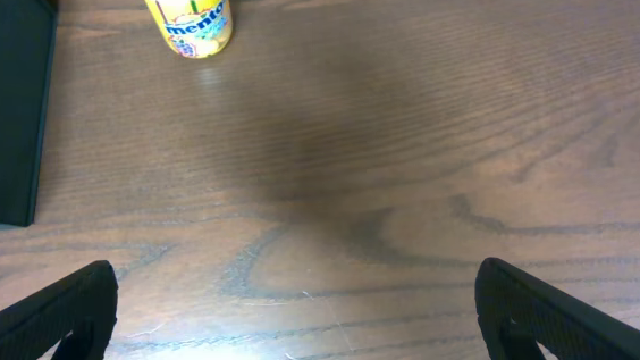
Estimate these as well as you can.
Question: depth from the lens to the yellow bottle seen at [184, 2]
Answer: 23.0cm

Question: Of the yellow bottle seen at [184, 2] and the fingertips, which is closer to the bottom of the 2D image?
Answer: the fingertips

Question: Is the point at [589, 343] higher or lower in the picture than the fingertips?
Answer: lower

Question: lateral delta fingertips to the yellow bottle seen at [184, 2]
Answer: left by 6.8cm

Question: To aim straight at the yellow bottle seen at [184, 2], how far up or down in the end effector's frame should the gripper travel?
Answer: up by 6.2cm

